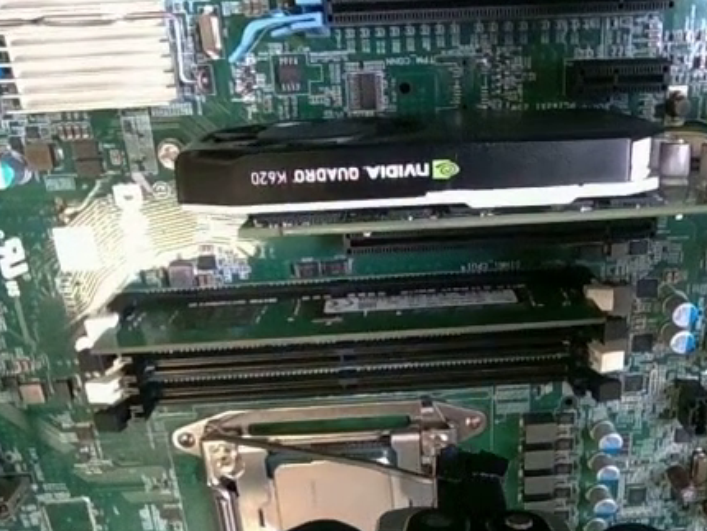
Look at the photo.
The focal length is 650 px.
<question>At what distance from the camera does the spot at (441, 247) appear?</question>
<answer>18.0 centimeters.</answer>
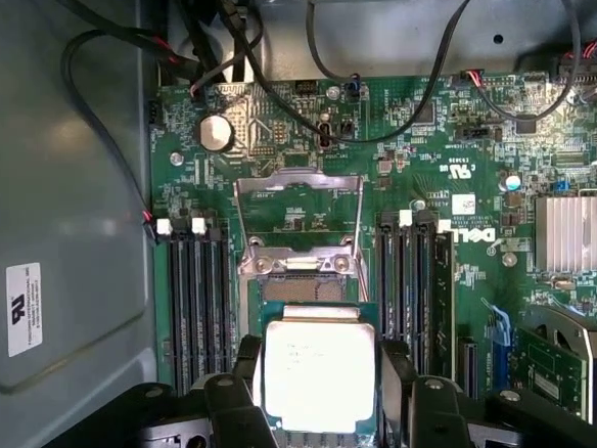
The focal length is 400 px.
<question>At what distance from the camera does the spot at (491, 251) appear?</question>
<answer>23.7 centimeters.</answer>
